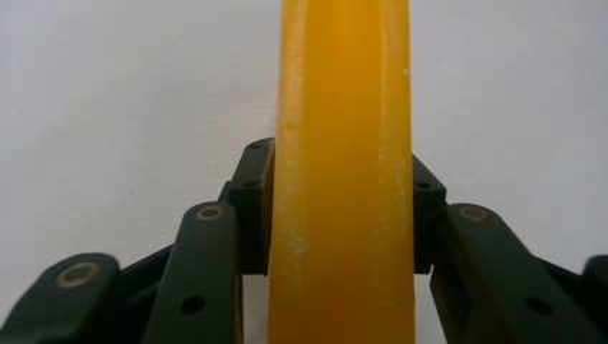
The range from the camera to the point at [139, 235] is 12.2 centimetres.
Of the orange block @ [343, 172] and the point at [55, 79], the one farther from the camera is the point at [55, 79].
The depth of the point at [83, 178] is 12.4 centimetres.
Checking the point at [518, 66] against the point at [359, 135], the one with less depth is the point at [359, 135].
